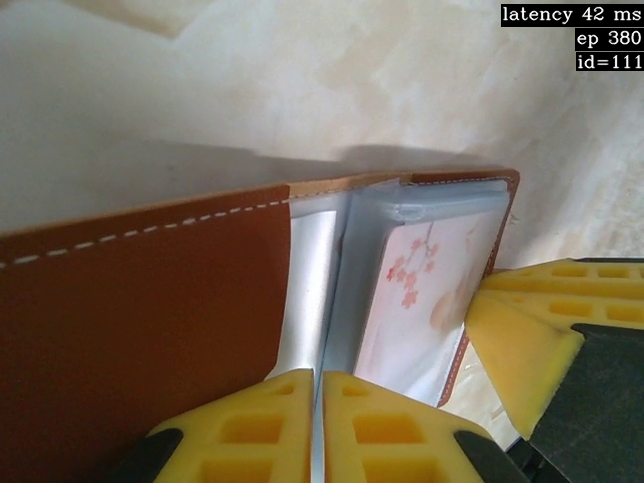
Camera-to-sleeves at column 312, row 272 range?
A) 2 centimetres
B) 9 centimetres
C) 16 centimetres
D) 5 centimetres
B) 9 centimetres
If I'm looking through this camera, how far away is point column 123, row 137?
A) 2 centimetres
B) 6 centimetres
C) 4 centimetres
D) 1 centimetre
B) 6 centimetres
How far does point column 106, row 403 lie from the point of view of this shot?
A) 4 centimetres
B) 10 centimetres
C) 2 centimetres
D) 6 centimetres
D) 6 centimetres
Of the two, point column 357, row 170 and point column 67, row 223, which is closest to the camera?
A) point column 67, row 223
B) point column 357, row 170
A) point column 67, row 223
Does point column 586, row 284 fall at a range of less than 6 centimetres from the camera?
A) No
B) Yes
A) No
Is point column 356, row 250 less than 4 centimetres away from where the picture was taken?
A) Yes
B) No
B) No
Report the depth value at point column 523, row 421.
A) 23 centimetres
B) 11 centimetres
B) 11 centimetres
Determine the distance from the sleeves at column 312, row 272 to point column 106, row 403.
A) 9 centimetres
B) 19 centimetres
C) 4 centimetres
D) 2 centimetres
C) 4 centimetres
